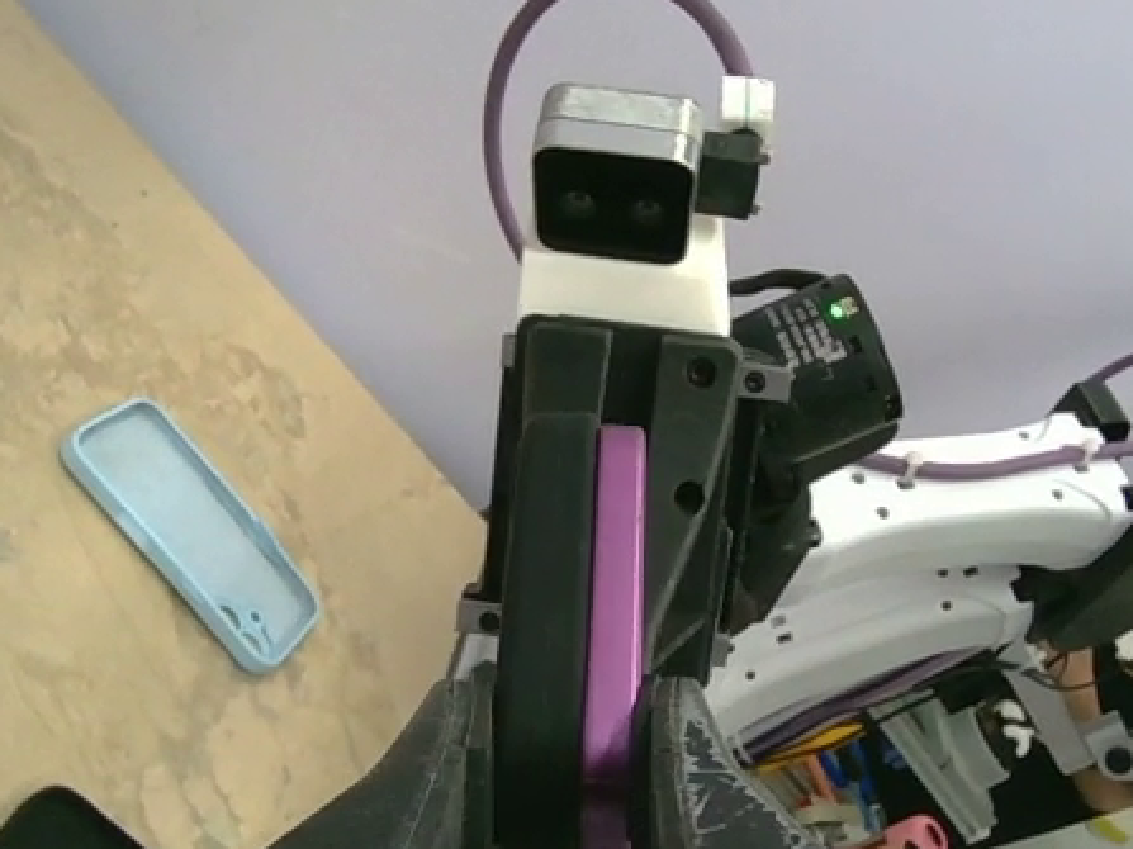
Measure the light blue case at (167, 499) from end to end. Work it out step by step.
True size ≈ 15.3 cm
Edge pixels: (96, 418), (295, 645)
Apparent size = √((295 - 96)² + (645 - 418)²) = 302 px
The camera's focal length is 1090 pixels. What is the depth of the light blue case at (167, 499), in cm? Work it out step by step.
Distance = focal length × true size / apparent size = 1090 × 15.3 / 302 = 55.2 cm
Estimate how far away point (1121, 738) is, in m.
0.929
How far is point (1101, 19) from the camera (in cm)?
66.5
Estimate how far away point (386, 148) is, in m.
0.739
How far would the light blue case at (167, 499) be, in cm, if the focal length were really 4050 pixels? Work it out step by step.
Distance = focal length × true size / apparent size = 4050 × 15.3 / 302 = 205.2 cm
